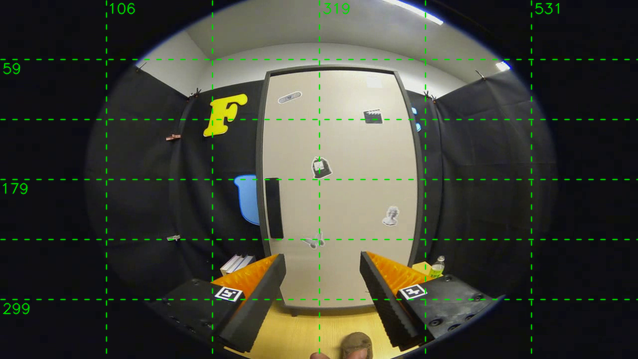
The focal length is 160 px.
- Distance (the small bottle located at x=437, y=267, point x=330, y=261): 54.6 centimetres
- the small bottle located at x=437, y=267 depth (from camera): 49.9 centimetres
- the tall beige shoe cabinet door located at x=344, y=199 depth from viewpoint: 36.0 centimetres
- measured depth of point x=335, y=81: 36.0 centimetres
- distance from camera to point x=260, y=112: 36.3 centimetres
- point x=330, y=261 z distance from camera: 36.4 centimetres
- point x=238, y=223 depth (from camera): 78.0 centimetres
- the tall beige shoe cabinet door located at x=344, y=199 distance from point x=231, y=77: 140.1 centimetres
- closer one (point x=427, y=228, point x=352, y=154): point x=352, y=154
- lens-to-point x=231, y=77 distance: 86.6 centimetres
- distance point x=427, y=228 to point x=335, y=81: 113.0 centimetres
